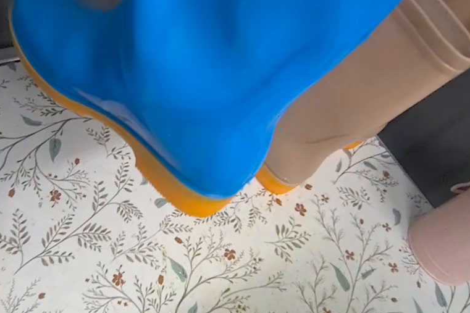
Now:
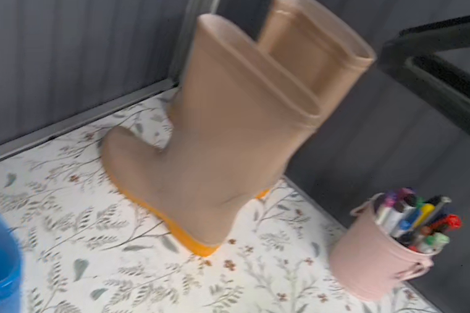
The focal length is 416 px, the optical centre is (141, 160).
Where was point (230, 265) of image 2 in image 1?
[301, 209]
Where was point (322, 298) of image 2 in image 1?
[393, 267]
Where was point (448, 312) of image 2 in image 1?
out of view
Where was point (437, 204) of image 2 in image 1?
out of view
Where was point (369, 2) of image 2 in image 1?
out of view
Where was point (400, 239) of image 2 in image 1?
out of view
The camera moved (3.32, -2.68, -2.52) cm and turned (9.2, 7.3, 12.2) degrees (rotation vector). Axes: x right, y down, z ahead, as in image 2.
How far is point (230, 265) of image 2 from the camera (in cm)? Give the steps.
Same point in image 1: (301, 209)
Lens distortion: small, but non-square pixels can throw off triangulation
Estimated depth ≈ 58.2 cm
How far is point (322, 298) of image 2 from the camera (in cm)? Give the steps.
Same point in image 1: (393, 267)
Lens distortion: small, but non-square pixels can throw off triangulation
Estimated depth ≈ 57.9 cm
